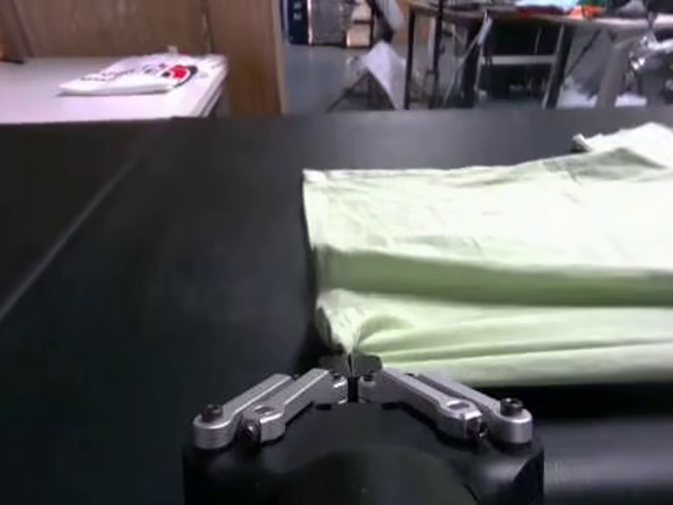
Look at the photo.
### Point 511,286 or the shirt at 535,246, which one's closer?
Point 511,286

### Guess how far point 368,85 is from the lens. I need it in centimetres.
359.4cm

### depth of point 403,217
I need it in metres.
0.388m

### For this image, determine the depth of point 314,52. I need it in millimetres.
5496mm

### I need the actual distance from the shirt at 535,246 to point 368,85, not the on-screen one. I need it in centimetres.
351.1cm

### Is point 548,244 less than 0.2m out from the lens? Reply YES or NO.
NO

